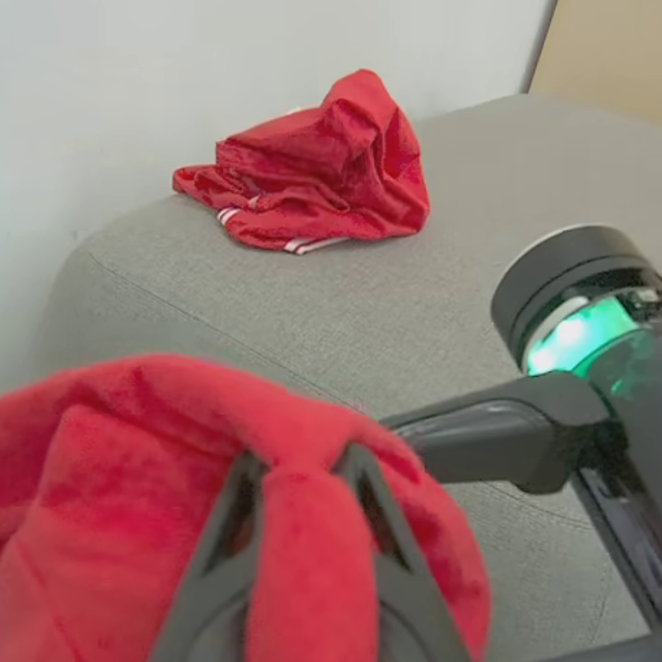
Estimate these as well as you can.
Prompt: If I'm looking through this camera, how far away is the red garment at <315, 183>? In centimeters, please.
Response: 59.5 cm.

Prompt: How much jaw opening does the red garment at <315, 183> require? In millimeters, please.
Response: 114 mm.

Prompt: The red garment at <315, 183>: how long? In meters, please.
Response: 0.177 m.

